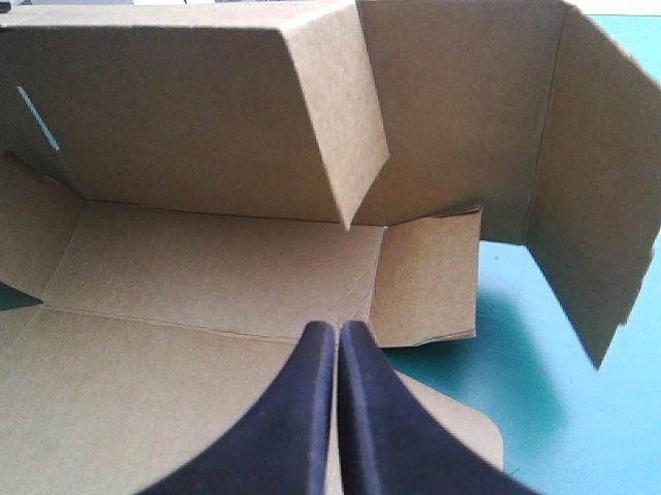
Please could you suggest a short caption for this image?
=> Gripper above an unfolded cardboard box
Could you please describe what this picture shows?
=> A partly unfolded brown cardboard box with several open flaps lies on a teal surface, with the dark tips of a gripper reaching in from the bottom of the view.
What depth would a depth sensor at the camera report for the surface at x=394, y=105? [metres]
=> 0.307 meters
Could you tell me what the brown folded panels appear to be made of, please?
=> They appear to be made of cardboard.
